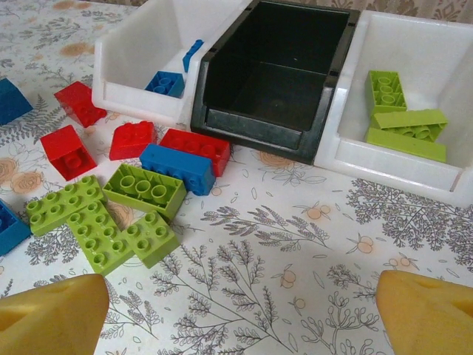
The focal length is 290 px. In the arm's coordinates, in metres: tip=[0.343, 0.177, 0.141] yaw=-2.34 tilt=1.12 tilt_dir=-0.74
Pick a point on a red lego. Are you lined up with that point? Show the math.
Red lego: pixel (68, 154)
Where the gripper would land, going straight down: (251, 350)
Error right in the picture ≈ -0.167 m
Error up in the picture ≈ 0.158 m
Picture right, in the arm's axes = (cos(yaw), sin(yaw)) = (cos(-2.34), sin(-2.34)) = (-0.696, -0.718)
Picture up, in the arm's axes = (-sin(yaw), cos(yaw)) = (0.718, -0.696)
Move = error right × picture right + error up × picture up = -0.167 × (-0.696, -0.718) + 0.158 × (0.718, -0.696) = (0.230, 0.010) m
Target = tip + move = (0.343, 0.177) + (0.230, 0.010) = (0.573, 0.187) m
Distance to move = √(0.230² + 0.010²) = 0.230 m
Lined up (within 0.02 m)? 0.230 ≥ 0.02, so no
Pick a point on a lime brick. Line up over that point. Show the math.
Lime brick: pixel (48, 212)
Where the gripper would land, going straight down: (251, 350)
Error right in the picture ≈ -0.174 m
Error up in the picture ≈ 0.105 m
Picture right, in the arm's axes = (cos(yaw), sin(yaw)) = (cos(-2.34), sin(-2.34)) = (-0.696, -0.718)
Picture up, in the arm's axes = (-sin(yaw), cos(yaw)) = (0.718, -0.696)
Move = error right × picture right + error up × picture up = -0.174 × (-0.696, -0.718) + 0.105 × (0.718, -0.696) = (0.196, 0.052) m
Target = tip + move = (0.343, 0.177) + (0.196, 0.052) = (0.539, 0.229) m
Distance to move = √(0.196² + 0.052²) = 0.203 m
Lined up already (within 0.02 m)? 0.203 ≥ 0.02, so no
